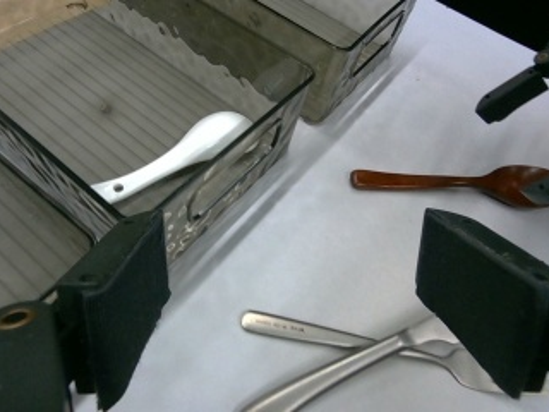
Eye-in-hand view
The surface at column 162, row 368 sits 20 centimeters from the camera.
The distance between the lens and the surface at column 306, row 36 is 26 centimeters.
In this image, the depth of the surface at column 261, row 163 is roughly 26 centimeters.
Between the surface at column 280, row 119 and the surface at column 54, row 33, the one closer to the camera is the surface at column 280, row 119.
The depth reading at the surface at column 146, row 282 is 8 centimeters.
